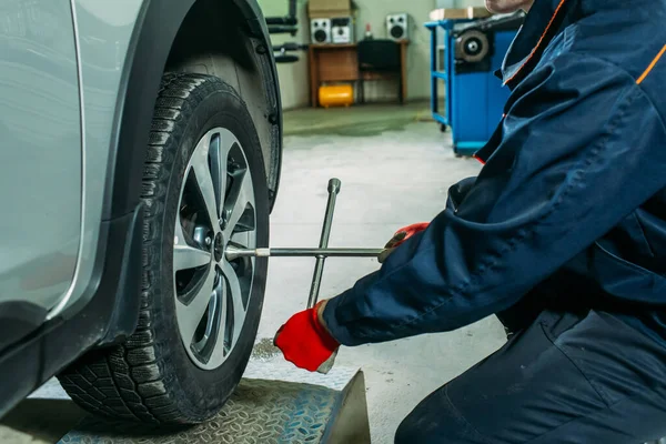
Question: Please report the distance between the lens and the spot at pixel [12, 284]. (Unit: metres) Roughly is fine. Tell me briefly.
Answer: It's 1.5 meters away.

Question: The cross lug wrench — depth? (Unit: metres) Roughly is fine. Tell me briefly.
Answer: About 2.1 meters from the camera.

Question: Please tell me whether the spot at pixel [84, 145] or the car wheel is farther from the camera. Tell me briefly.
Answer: Probably the car wheel.

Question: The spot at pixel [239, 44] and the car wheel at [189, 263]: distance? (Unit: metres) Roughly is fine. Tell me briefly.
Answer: It comes to 0.6 meters.

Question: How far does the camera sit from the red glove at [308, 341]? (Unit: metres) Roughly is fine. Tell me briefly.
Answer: Depth: 1.9 meters.

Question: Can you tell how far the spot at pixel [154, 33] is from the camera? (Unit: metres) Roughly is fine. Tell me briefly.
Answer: About 1.7 meters.

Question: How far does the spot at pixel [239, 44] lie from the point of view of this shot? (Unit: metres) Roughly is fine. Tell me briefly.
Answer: Around 2.3 meters.

